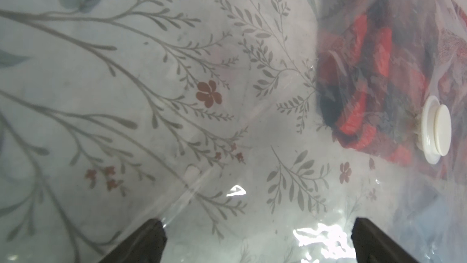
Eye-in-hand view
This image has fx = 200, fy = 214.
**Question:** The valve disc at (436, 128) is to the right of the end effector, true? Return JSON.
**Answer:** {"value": true}

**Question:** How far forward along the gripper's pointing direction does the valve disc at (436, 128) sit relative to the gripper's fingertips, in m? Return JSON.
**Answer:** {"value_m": 0.076}

